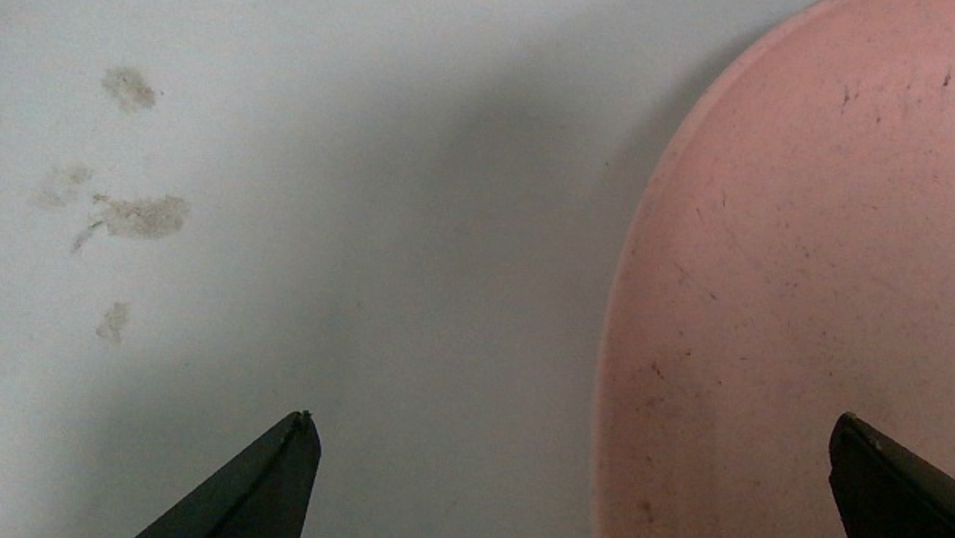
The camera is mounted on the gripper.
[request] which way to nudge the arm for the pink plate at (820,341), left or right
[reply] right
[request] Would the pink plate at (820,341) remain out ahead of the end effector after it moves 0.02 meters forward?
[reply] yep
